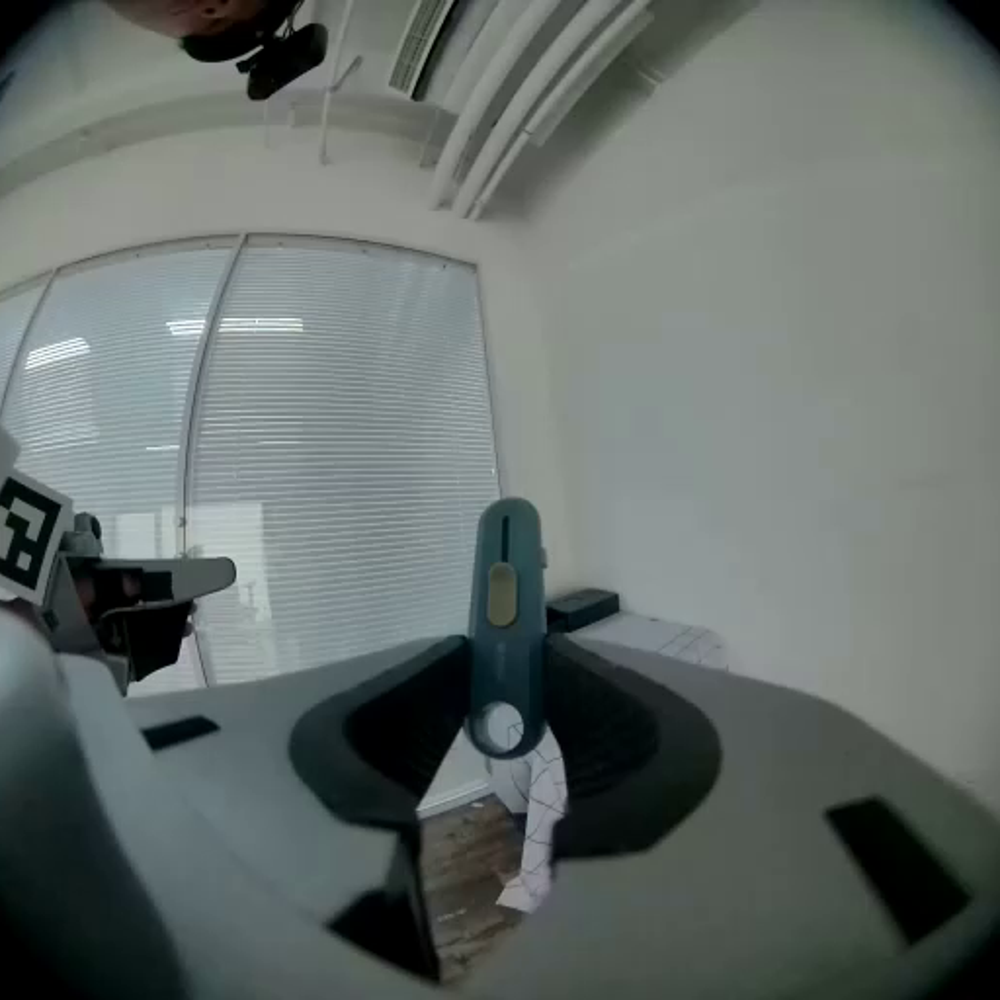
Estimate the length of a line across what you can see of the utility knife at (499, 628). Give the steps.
True size: about 2.8 cm
Opposite edges: (469, 628), (545, 629)
Size in pixels = sqrt((545 - 469)^2 + (629 - 628)^2) = 76 px
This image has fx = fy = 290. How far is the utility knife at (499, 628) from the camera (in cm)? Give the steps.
Depth = focal length * true size / size in pixels = 290 * 2.8 / 76 = 10.7 cm
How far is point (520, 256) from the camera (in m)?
1.311
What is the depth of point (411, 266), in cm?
104.9
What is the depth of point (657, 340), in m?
0.782
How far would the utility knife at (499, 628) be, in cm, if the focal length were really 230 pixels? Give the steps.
Depth = focal length * true size / size in pixels = 230 * 2.8 / 76 = 8.5 cm
